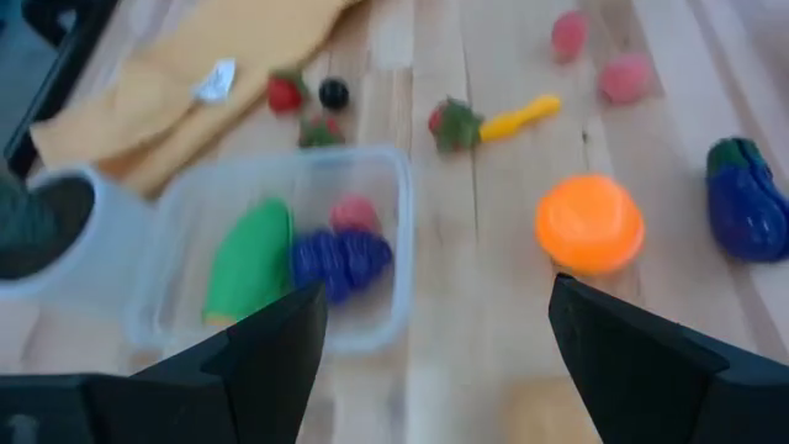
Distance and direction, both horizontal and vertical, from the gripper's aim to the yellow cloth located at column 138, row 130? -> 25.0 centimetres to the left and 1.5 centimetres up
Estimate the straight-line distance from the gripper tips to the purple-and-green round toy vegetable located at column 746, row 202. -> 19.1 centimetres
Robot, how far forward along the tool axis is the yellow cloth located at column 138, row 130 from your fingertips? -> 27.4 centimetres
